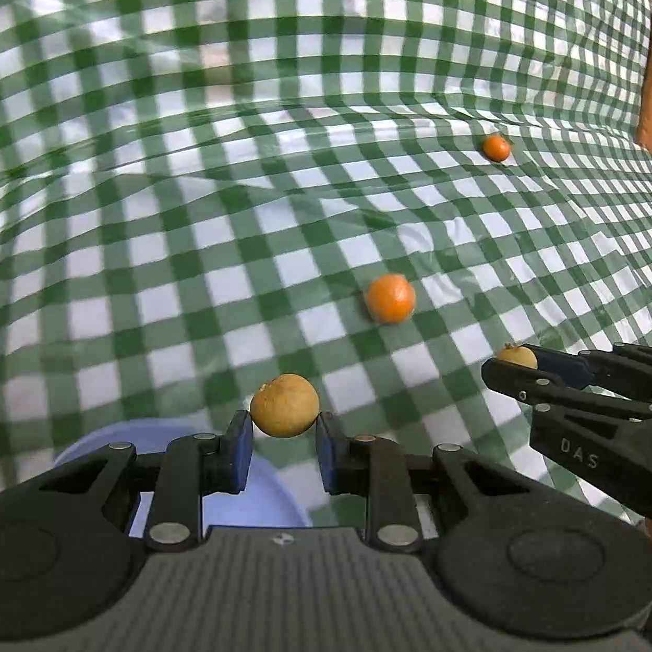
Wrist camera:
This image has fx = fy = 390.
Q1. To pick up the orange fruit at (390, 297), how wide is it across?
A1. 3.9cm.

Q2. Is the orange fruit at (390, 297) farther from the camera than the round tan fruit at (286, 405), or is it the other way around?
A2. The orange fruit.

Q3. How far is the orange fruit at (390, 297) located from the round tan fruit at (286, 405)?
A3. 17.7cm.

